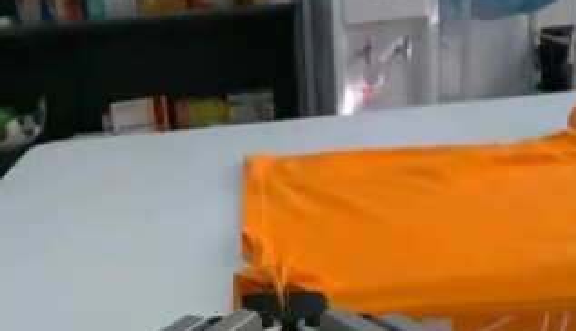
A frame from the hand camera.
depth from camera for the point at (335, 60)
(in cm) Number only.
164.1
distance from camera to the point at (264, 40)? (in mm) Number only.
1946
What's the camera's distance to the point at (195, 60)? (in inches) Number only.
76.6
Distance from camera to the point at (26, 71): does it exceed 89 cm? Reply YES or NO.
YES.
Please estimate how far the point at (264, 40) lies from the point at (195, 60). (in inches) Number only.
9.3
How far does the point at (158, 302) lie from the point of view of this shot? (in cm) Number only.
37.2
